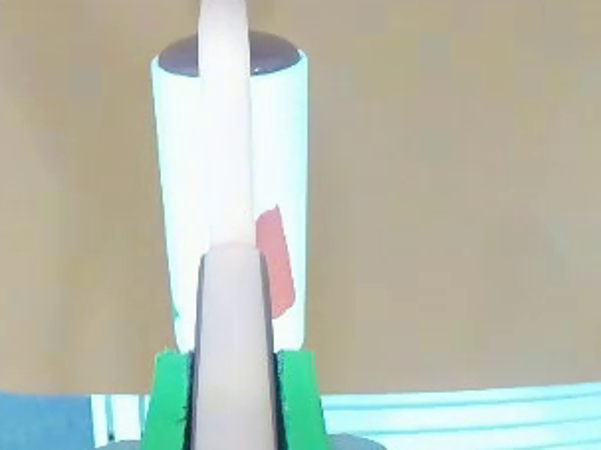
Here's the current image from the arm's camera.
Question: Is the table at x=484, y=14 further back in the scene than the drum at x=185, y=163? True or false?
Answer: True

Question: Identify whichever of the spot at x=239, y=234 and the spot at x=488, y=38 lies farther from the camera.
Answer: The spot at x=488, y=38

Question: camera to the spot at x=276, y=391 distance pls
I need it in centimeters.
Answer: Approximately 13 cm

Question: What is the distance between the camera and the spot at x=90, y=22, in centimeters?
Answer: Approximately 39 cm

